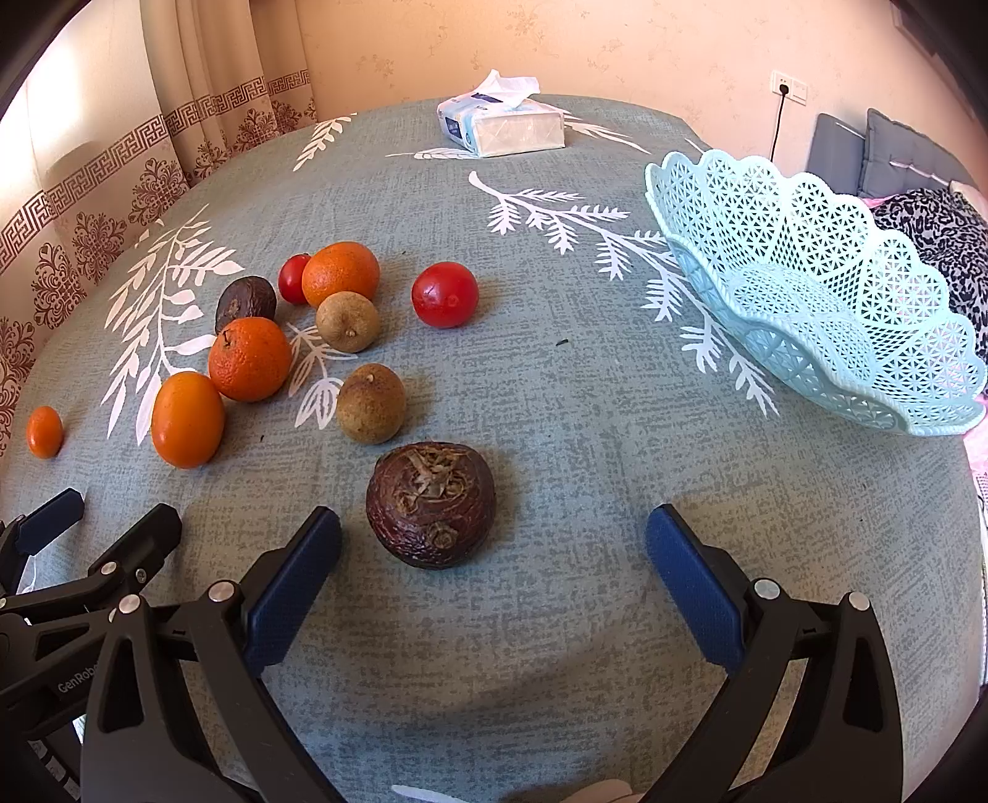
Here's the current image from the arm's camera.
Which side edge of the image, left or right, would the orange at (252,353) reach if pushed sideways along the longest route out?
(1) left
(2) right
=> 2
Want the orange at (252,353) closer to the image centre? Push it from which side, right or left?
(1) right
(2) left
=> 2
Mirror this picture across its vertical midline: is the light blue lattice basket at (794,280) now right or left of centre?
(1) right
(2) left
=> 2
